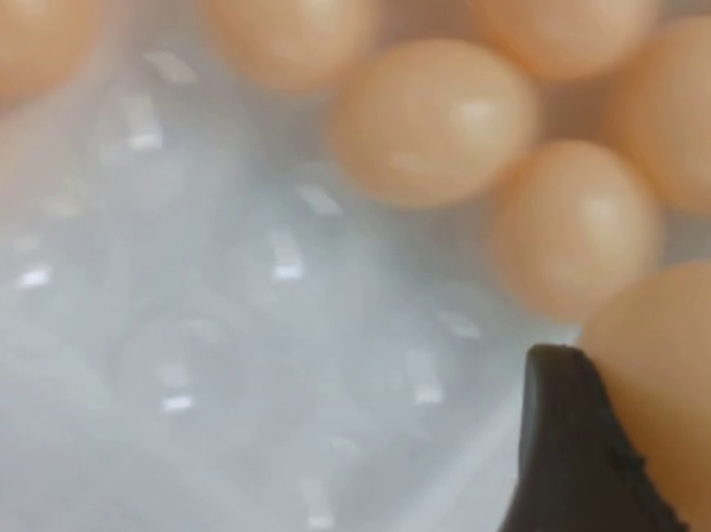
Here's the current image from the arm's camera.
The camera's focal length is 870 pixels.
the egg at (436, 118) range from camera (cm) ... 20.7
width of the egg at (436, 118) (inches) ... 1.9
